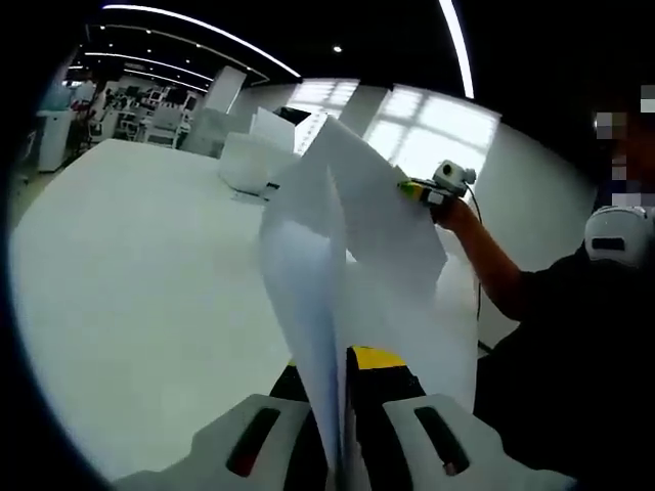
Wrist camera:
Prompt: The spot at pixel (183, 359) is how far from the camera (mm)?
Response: Approx. 101 mm.

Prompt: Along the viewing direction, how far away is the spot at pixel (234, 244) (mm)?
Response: Approx. 277 mm.

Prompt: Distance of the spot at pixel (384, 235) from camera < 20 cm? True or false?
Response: False.

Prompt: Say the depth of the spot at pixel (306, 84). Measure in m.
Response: Approx. 3.679 m.

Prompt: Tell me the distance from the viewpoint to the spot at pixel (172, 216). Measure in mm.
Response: Approx. 246 mm.

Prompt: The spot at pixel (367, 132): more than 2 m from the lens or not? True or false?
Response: True.

